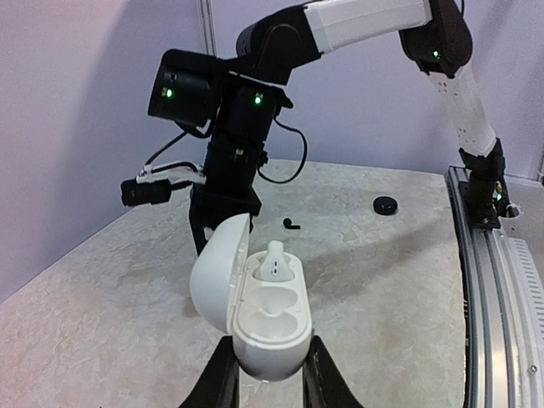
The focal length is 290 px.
camera distance: the spot at (x=344, y=14) less than the spot at (x=266, y=350)? Return a boolean. Answer: false
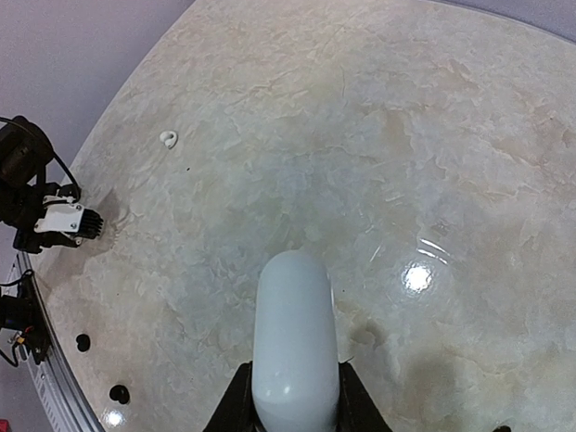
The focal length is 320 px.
camera distance: the spot at (x=249, y=353) less than the spot at (x=527, y=387)? Return a boolean. Answer: false
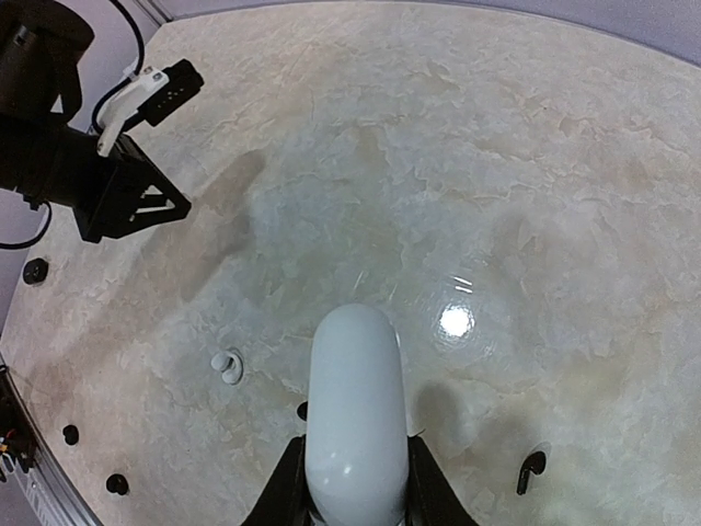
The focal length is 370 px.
camera distance: the spot at (x=187, y=42) less than the spot at (x=172, y=441)? Return a boolean. Answer: false
